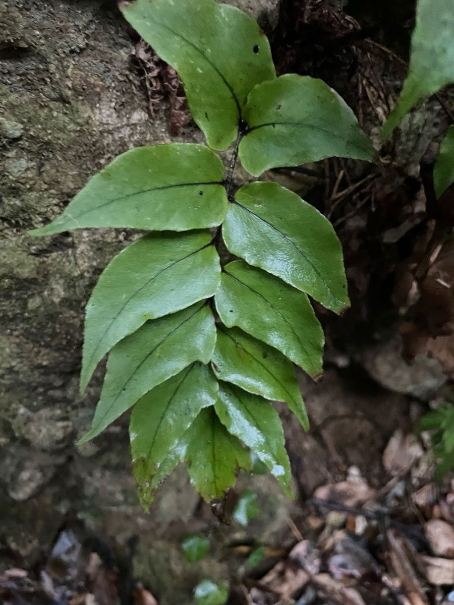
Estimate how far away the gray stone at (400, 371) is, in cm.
38.7
